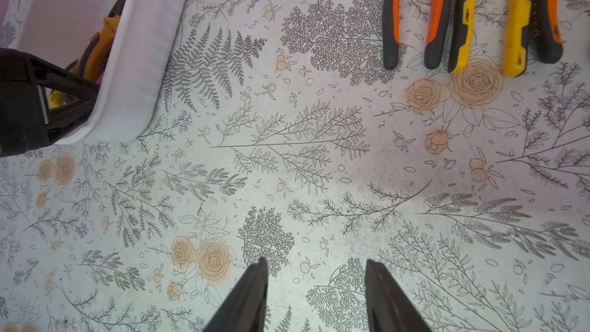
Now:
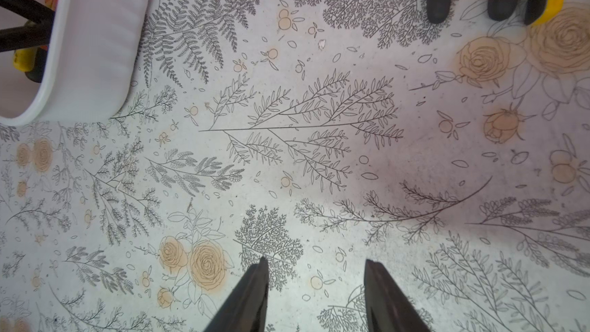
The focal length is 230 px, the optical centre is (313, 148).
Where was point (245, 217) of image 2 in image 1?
[247, 217]
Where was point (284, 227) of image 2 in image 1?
[279, 223]
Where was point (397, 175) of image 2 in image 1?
[365, 179]
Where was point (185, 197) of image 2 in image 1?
[196, 202]
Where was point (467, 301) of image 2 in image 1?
[418, 273]
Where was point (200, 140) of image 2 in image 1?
[211, 155]
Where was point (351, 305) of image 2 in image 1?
[332, 284]
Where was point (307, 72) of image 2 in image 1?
[298, 102]
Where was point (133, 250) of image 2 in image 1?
[146, 250]
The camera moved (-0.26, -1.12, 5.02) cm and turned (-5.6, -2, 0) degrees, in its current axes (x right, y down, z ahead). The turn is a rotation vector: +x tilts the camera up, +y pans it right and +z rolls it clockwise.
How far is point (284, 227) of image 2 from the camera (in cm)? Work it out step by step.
Same point in image 1: (279, 223)
Lens distortion: small
With the camera's turn undone = (279, 223) rotated by (5.6, 2, 0) degrees = (288, 199)
Shift in y = 199 - 227 = -28 px
Pixels from centre = 199 - 148 = 51 px
Depth = (focal length · move down - pixels from centre · move ahead) / shift = (230 · (-1.12) - 51 · 5.02) / (-28) = (-257.6 - 256.02) / (-28) = -513.62 / (-28) = 18.3 cm
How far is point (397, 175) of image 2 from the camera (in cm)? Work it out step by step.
Same point in image 1: (365, 179)
Lens distortion: small
With the camera's turn undone = (365, 179) rotated by (5.6, 2, 0) degrees = (373, 157)
Shift in x = 373 - 397 = -24 px
Pixels from centre = 373 - 313 = 60 px
Depth = (focal length · move right - pixels from centre · move ahead) / shift = (230 · (-0.26) - 60 · 5.02) / (-24) = (-59.8 - 301.2) / (-24) = -361 / (-24) = 15.0 cm
